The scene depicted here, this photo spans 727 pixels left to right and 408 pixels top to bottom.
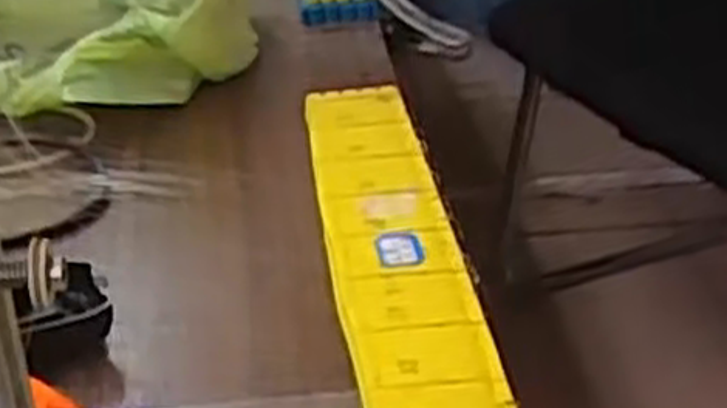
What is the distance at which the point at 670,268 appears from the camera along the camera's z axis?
64.78 inches

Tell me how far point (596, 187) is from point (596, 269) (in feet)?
0.539

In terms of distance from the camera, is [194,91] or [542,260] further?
[542,260]

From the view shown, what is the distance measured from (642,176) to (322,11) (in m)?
1.003

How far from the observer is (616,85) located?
4.433 feet

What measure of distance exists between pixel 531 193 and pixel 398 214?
3.742ft

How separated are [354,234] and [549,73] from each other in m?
0.804

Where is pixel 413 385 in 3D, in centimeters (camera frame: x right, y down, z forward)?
(2.0, 7.4, 50.7)

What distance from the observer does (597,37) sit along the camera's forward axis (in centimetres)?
140.3

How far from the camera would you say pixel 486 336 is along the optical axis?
21.12 inches

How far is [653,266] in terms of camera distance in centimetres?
164.2

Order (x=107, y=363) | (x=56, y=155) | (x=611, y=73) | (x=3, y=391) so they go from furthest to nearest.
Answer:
(x=611, y=73)
(x=56, y=155)
(x=107, y=363)
(x=3, y=391)

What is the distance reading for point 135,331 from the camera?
1.850 feet

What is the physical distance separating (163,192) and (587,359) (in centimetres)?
102.0

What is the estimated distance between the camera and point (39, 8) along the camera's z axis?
0.745m

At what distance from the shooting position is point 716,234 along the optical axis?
1.698 m

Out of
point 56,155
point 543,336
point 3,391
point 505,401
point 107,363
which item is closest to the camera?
point 3,391

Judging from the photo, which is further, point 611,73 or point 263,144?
point 611,73

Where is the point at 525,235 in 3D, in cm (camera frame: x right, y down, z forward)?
(21.4, 4.3, 169.5)

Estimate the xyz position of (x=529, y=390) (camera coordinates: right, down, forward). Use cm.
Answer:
(20.4, 23.1, 155.7)

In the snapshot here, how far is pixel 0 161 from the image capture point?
0.702 metres

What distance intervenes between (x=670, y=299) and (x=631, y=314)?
54mm

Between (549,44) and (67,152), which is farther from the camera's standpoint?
(549,44)
